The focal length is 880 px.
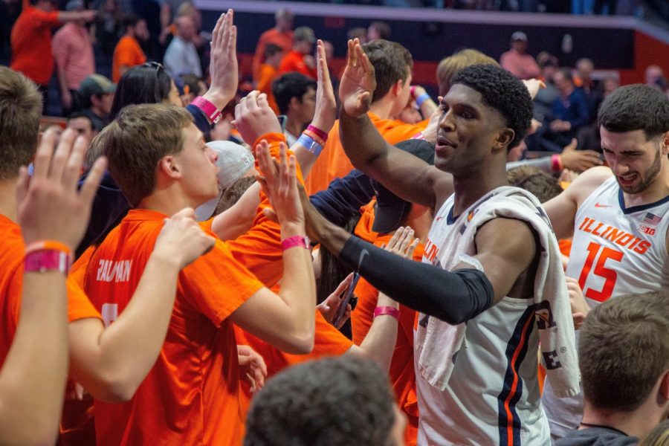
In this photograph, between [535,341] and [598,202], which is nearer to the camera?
[535,341]

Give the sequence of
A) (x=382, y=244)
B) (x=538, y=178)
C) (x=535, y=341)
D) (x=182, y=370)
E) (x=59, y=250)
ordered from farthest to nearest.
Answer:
(x=538, y=178) > (x=382, y=244) > (x=535, y=341) > (x=182, y=370) > (x=59, y=250)

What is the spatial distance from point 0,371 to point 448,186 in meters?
1.87

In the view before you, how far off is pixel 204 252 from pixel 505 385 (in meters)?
1.15

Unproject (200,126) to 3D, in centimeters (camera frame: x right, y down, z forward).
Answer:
(-54, -39, 353)

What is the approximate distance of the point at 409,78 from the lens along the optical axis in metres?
5.31

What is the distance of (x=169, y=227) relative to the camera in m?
2.15

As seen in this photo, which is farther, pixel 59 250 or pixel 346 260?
pixel 346 260

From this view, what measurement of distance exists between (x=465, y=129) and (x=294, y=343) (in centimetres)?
105

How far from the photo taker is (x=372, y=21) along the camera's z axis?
1702 cm

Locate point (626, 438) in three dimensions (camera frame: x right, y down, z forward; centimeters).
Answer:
(82, 61, 247)

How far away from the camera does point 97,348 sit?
1.97m

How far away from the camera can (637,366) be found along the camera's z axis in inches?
101

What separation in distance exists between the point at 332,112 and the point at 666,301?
1.38 m

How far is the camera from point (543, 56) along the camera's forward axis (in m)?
15.9

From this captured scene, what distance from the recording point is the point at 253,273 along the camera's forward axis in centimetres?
299

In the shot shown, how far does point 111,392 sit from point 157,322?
0.19 m

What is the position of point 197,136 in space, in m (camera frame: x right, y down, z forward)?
(-0.42, -0.26, 2.65)

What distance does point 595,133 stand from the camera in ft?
40.2

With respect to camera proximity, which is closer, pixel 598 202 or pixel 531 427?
pixel 531 427

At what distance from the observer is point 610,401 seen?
8.42 feet

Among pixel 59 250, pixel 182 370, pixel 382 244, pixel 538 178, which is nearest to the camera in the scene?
pixel 59 250

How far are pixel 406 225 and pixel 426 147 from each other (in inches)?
15.3
